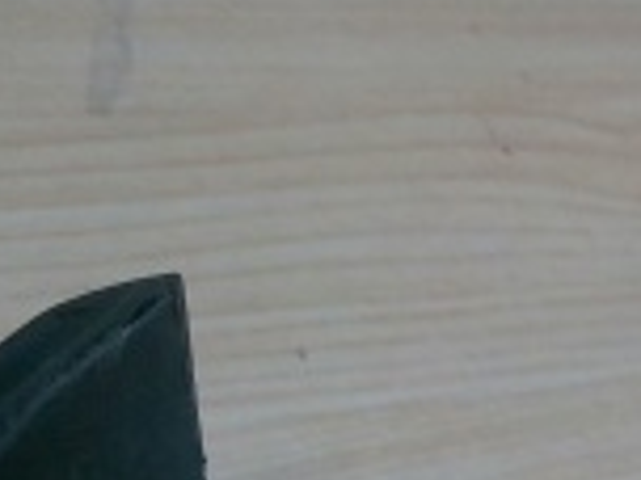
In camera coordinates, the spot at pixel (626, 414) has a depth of 15.2 centimetres.
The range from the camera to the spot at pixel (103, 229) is 19.5 centimetres.
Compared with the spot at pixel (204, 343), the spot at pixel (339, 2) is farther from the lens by 9.3 centimetres.
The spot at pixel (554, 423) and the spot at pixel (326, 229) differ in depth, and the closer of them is the spot at pixel (554, 423).
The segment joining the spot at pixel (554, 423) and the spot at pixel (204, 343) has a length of 6.4 centimetres.
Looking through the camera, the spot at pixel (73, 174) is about 20.9 centimetres away.
